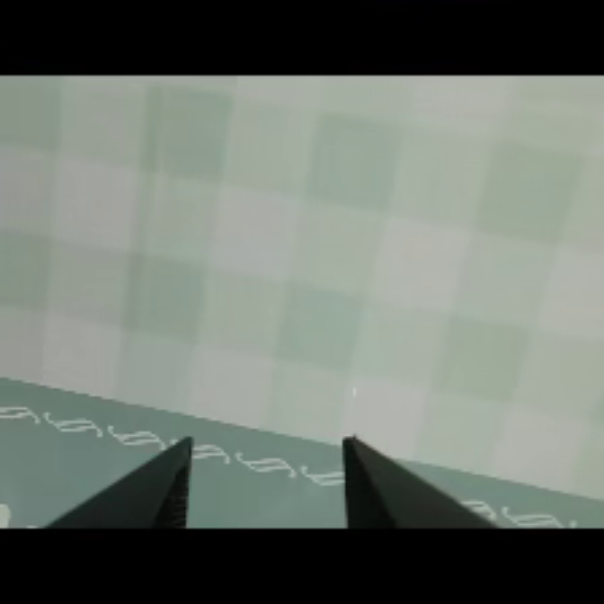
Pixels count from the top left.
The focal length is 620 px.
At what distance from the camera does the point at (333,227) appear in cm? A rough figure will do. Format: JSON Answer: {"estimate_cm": 30}
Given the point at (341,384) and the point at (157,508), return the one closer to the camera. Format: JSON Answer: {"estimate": "point at (157,508)"}
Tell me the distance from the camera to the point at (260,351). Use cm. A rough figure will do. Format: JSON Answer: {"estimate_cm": 32}
